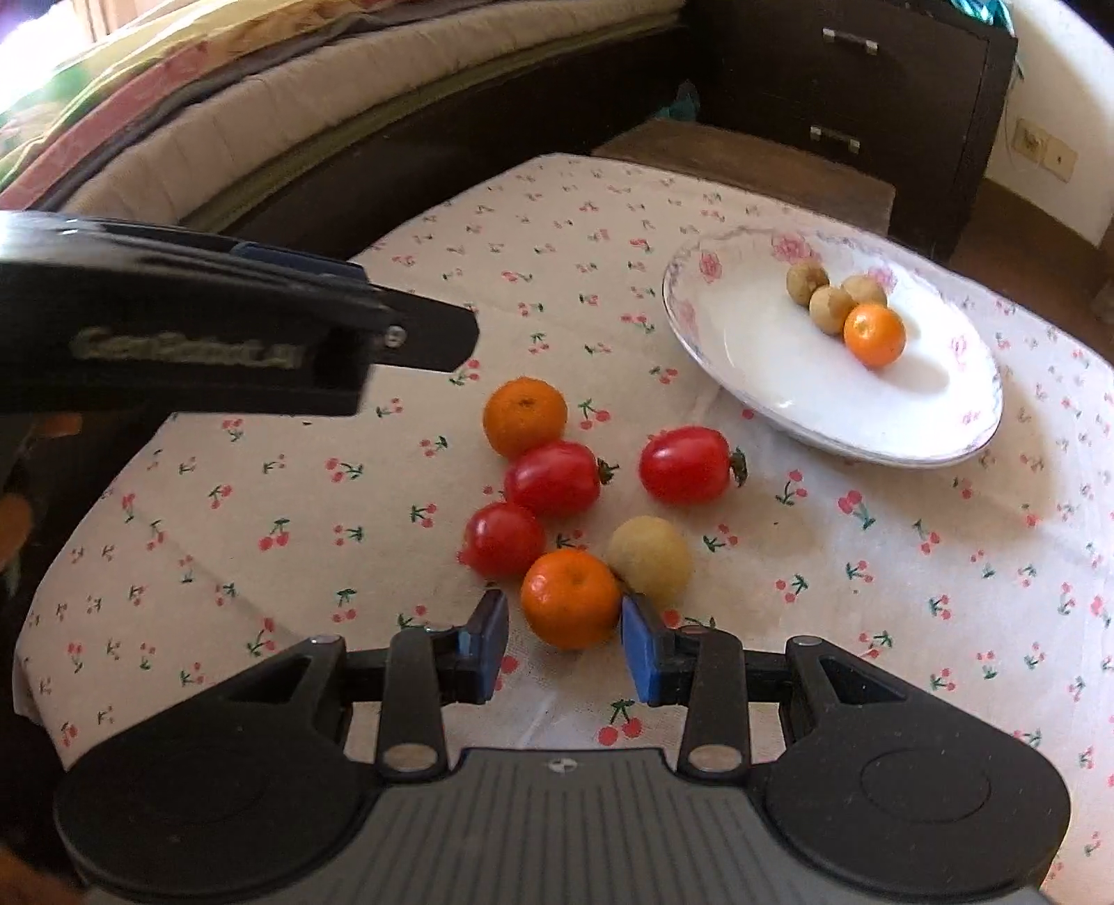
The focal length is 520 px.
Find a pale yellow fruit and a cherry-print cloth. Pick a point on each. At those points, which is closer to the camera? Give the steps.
Pale yellow fruit: at (647, 551), depth ≈ 16.8 cm
Cherry-print cloth: at (245, 535), depth ≈ 20.2 cm
Compare the depths: 16.8 < 20.2
Closer to the camera: pale yellow fruit
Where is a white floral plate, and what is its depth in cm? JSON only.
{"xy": [930, 410], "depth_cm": 21.1}
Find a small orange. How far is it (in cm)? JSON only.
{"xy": [872, 331], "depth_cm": 21.5}
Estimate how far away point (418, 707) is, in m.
0.07
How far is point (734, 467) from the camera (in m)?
0.19
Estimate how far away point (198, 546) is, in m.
0.20
